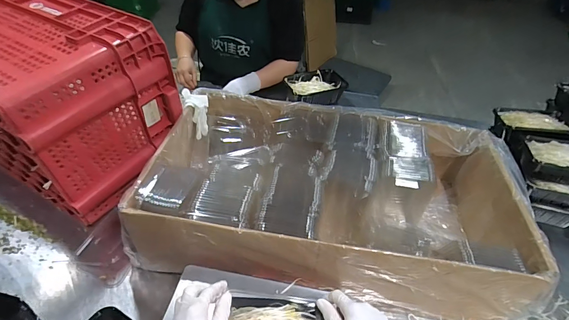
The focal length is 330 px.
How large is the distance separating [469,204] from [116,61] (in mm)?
848

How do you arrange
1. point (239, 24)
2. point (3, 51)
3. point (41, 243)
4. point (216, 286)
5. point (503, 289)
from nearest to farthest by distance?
1. point (216, 286)
2. point (503, 289)
3. point (3, 51)
4. point (41, 243)
5. point (239, 24)

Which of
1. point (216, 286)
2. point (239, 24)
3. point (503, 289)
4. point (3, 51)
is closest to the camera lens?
point (216, 286)

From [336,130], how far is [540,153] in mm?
485

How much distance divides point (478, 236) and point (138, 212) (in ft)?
2.329

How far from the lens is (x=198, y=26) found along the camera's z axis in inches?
46.68

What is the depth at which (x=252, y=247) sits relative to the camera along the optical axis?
1.896 feet

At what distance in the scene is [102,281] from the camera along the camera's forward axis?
0.680 metres

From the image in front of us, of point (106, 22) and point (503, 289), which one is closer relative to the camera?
point (503, 289)

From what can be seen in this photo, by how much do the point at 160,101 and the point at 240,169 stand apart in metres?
0.286

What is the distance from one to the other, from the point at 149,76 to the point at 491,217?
2.611 feet

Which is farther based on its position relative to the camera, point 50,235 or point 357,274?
point 50,235

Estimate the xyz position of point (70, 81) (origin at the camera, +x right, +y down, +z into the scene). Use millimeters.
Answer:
(-386, -141, 597)

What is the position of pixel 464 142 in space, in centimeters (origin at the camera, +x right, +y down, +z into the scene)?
(44.1, -4.4, 81.5)

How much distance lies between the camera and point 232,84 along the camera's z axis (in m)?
1.114

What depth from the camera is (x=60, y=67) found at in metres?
0.591

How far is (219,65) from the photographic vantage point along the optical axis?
123.6 cm

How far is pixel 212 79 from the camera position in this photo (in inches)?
52.10

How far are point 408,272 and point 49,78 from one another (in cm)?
70.2

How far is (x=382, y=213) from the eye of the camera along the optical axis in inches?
27.87

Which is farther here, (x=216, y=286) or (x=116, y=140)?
(x=116, y=140)

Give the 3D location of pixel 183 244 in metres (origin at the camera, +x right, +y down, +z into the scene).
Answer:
(-0.183, 0.152, 0.599)

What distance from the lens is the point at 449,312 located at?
0.645 m
